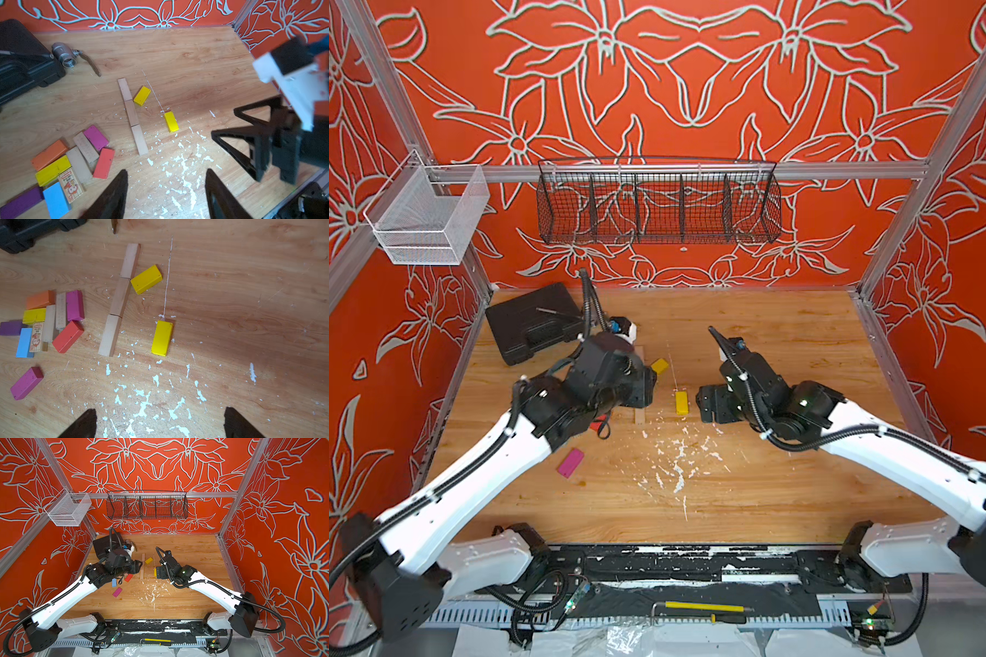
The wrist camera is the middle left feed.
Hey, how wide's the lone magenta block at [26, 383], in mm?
32 mm or so.
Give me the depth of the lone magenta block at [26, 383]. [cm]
It's 29 cm away.
